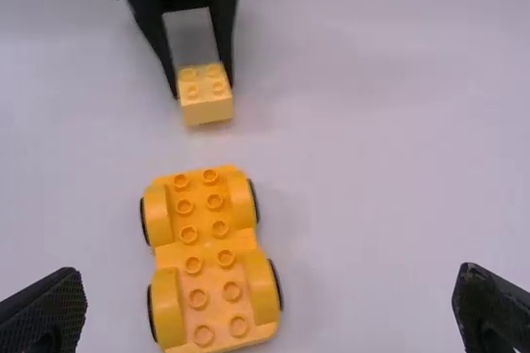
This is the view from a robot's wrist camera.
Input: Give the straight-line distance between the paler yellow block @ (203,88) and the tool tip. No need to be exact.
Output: roughly 17 cm
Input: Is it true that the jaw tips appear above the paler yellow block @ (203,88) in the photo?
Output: no
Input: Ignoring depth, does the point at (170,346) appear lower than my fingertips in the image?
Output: yes
